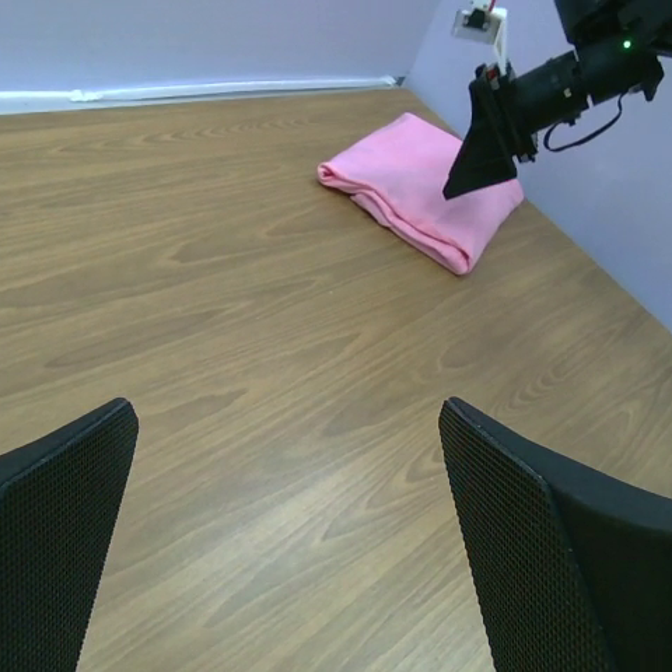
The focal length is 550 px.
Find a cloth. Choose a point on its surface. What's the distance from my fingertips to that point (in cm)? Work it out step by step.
Where the fingertips would meet: at (286, 403), depth ≈ 14.9 cm
Cloth: at (392, 174), depth ≈ 67.6 cm
Forward = object depth - fingertip depth = 67.6 - 14.9 = 52.7 cm
Right of the fingertips ≈ 11.1 cm
Down from the fingertips ≈ -22.6 cm
Total distance = √(forward² + right² + down²) = √(52.7² + 11.1² + (-22.6)²) = 58.4 cm
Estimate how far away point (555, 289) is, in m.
0.684
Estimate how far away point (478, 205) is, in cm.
69.8
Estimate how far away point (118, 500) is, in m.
0.138
